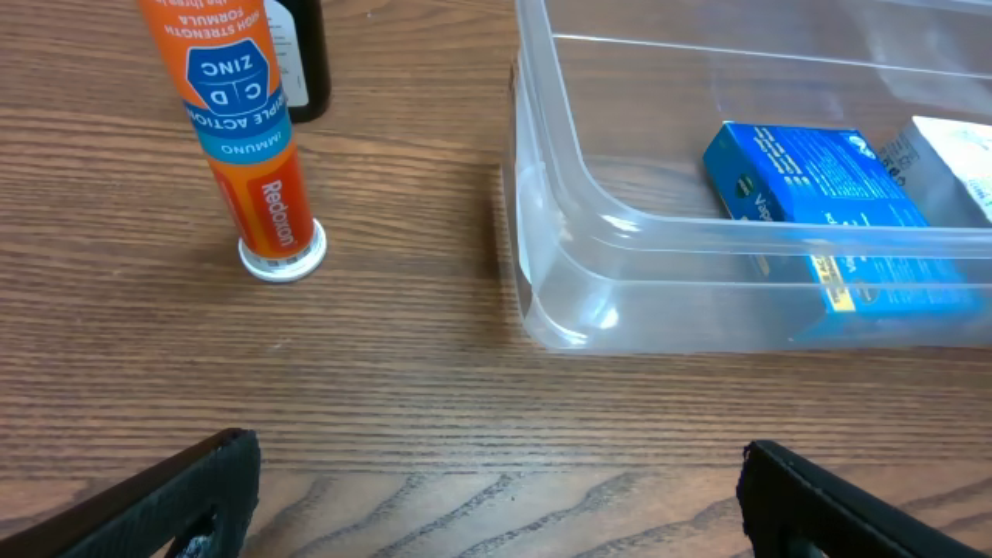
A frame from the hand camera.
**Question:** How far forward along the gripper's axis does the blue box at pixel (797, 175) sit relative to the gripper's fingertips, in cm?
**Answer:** About 16.3 cm.

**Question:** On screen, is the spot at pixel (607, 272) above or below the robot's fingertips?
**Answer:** In the shot, the spot at pixel (607, 272) is above the robot's fingertips.

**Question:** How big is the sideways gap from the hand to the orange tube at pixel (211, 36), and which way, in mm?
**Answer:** My estimate is 67 mm to the left.

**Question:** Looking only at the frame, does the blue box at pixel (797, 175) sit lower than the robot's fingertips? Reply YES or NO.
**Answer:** NO.

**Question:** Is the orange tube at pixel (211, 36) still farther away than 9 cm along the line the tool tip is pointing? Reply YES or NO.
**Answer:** NO

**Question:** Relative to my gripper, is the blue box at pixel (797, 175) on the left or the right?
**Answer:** Right, I think.

